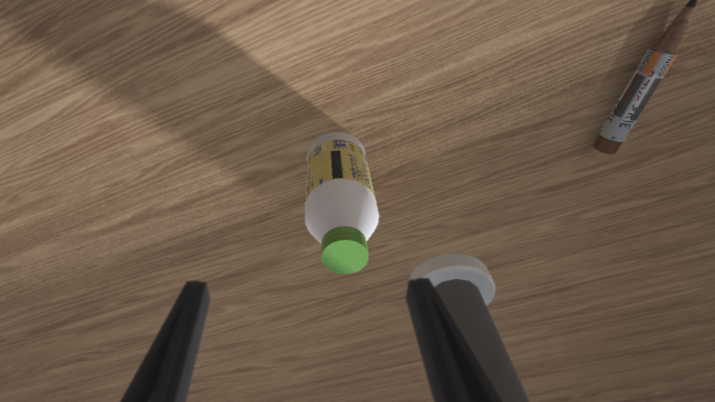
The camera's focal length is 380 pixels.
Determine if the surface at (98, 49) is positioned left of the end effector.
Yes
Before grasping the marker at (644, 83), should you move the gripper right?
Yes
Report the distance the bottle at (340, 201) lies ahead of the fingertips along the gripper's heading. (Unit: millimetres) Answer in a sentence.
The along-axis distance from the fingertips to the bottle at (340, 201) works out to 143 millimetres.
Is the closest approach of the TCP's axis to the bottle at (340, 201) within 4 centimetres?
No
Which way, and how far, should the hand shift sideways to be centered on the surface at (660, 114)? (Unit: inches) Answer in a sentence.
The left-right offset of the surface at (660, 114) with respect to the end effector is 11.7 inches right.
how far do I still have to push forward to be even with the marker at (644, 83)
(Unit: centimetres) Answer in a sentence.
Along where the gripper points, the separation between its tips and the marker at (644, 83) is 21.7 centimetres.
